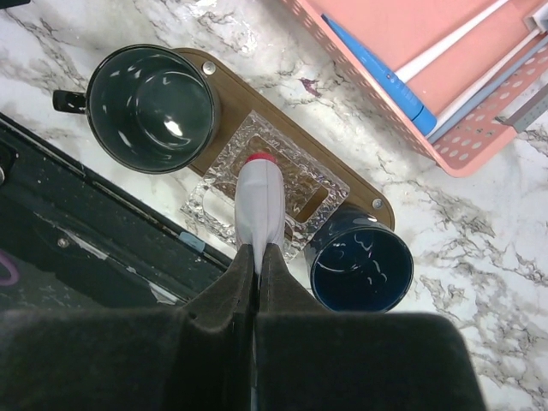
1. dist pixel (x=63, y=261) to pixel (x=490, y=347)?
a. 7.7 centimetres b. 29.0 centimetres c. 14.9 centimetres d. 56.2 centimetres
d
2. dist pixel (x=443, y=349) to pixel (x=390, y=157)?
a. 36.5 centimetres b. 54.5 centimetres
a
3. dist pixel (x=483, y=52) to pixel (x=440, y=274)?
a. 36.1 centimetres b. 25.5 centimetres c. 72.1 centimetres d. 51.0 centimetres
b
4. How far into the scene is pixel (x=390, y=157), counting from the camera?
a. 37.2 centimetres b. 76.2 centimetres
a
